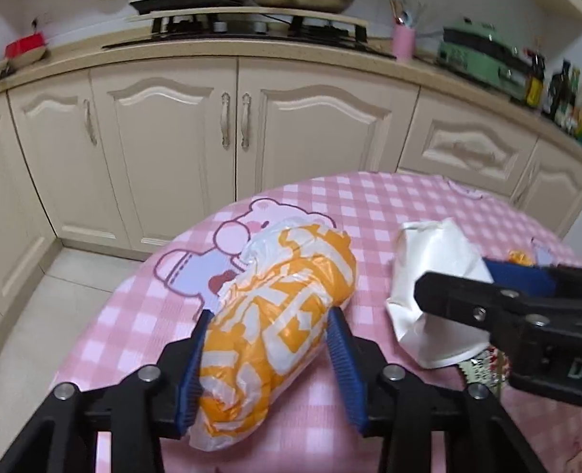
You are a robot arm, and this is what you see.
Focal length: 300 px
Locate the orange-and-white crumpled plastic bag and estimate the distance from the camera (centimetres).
[277, 324], 10.2 cm

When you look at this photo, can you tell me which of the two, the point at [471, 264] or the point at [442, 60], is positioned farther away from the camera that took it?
the point at [442, 60]

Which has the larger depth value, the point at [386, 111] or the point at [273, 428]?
the point at [386, 111]

